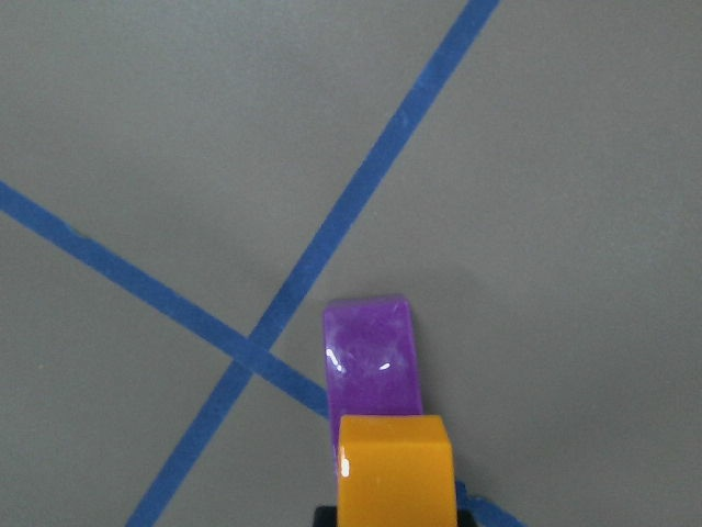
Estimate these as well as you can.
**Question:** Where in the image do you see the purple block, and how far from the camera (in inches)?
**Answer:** column 371, row 360, 6.8 inches

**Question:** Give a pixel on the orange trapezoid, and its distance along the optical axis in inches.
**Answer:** column 393, row 473, 5.3 inches

